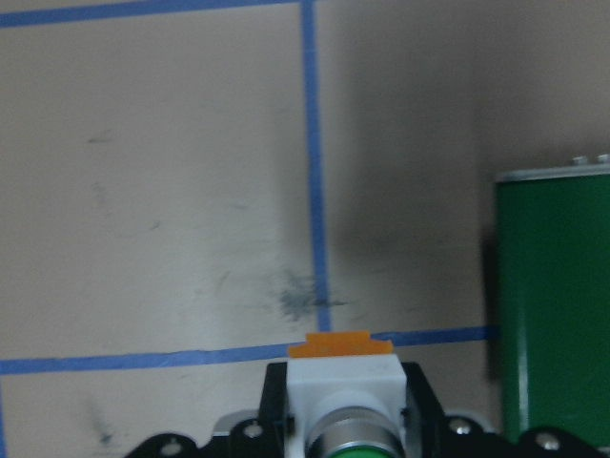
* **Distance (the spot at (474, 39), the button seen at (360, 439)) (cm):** 27.4
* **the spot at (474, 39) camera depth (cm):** 29.8
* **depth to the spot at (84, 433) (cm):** 32.0
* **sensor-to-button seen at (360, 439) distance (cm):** 12.1
